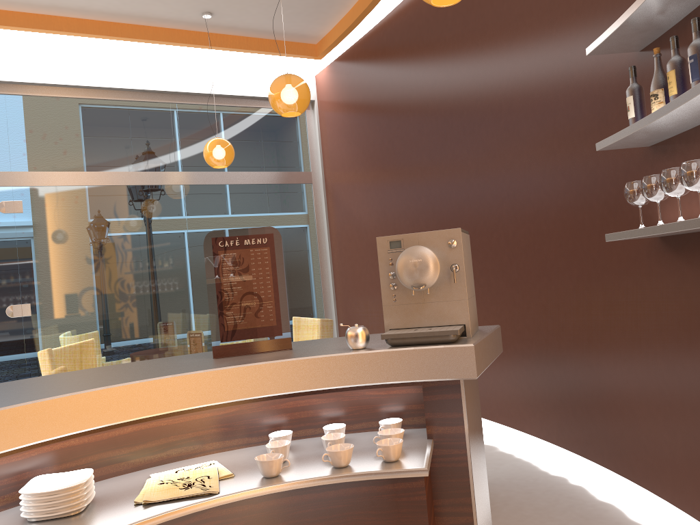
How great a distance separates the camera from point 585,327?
355 centimetres

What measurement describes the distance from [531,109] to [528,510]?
2428mm

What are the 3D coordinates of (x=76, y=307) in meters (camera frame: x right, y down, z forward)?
(-2.72, 0.45, 6.04)

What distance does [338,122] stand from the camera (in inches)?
272

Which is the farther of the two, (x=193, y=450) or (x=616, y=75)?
(x=616, y=75)

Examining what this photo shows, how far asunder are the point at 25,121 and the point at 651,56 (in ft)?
18.3

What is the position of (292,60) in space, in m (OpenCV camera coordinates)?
(-0.67, -2.33, 6.99)

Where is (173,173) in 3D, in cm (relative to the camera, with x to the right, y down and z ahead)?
(-191, -96, 656)

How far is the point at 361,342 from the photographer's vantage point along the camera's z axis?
182cm

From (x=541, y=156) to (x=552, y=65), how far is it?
0.55 meters

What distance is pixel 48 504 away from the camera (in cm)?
140

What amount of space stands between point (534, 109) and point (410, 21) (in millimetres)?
2062

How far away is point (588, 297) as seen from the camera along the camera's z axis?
3486 millimetres

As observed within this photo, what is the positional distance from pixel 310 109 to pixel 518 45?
3752mm

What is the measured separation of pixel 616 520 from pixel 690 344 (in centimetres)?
101

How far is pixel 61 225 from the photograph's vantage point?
19.8 feet

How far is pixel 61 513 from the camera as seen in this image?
141cm

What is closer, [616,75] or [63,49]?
[616,75]

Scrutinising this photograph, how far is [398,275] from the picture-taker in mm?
1862

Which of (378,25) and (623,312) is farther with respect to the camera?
(378,25)

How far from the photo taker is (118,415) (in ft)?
5.11

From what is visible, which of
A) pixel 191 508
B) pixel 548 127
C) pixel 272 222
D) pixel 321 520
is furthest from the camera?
pixel 272 222

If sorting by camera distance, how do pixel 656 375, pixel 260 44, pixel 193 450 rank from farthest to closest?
pixel 260 44 → pixel 656 375 → pixel 193 450
